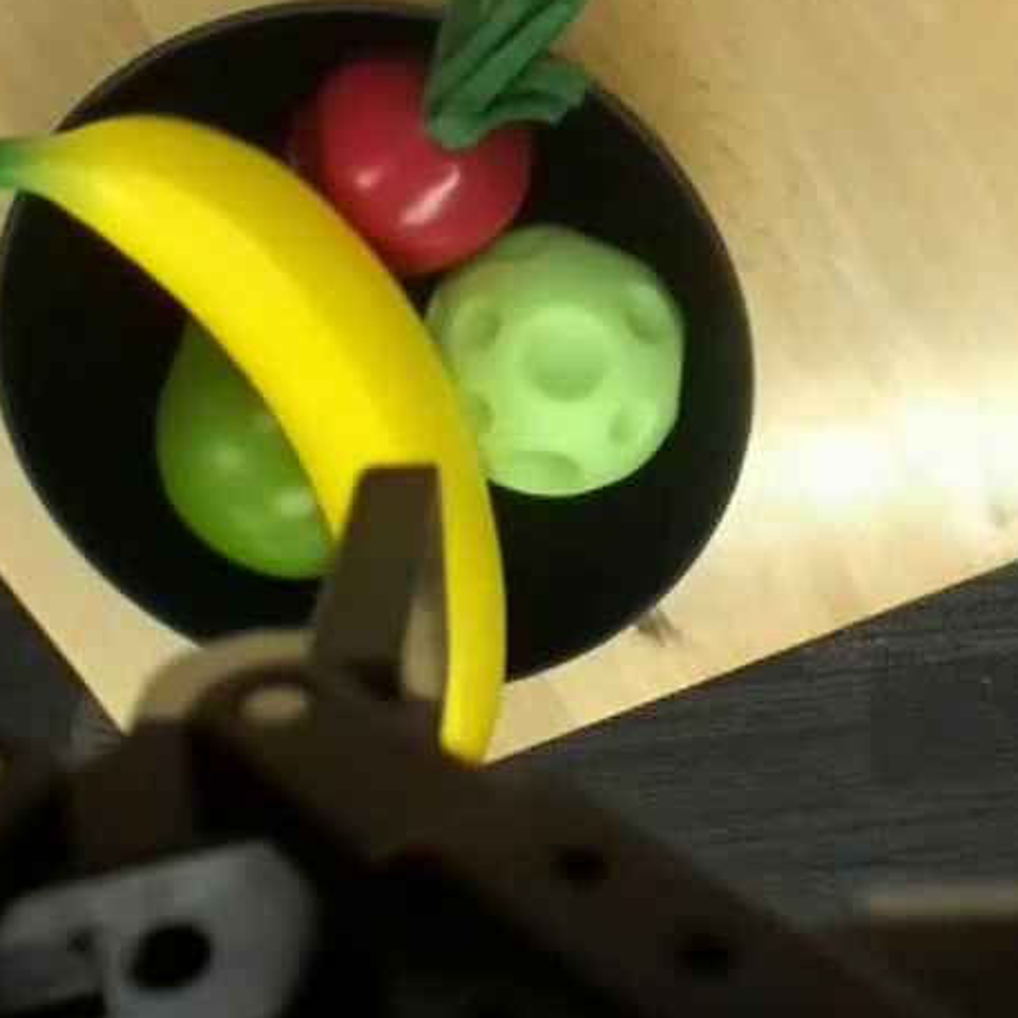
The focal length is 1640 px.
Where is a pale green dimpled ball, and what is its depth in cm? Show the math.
Position in the image: (552, 320)
Edge pixels: (519, 230), (617, 479)
Apparent size = sqrt((617 - 519)^2 + (479 - 230)^2) = 268 px
Actual size ≈ 6.1 cm
Distance from the camera = focal length * actual size / apparent size = 1640 * 6.1 / 268 = 37.3 cm
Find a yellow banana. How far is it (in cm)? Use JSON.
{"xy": [195, 204], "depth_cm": 32.1}
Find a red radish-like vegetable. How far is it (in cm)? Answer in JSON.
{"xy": [414, 141], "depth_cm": 34.4}
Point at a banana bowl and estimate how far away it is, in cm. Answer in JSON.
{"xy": [601, 550], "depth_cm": 41.3}
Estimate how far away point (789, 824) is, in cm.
163.6
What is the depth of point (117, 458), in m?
0.389
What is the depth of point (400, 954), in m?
0.094
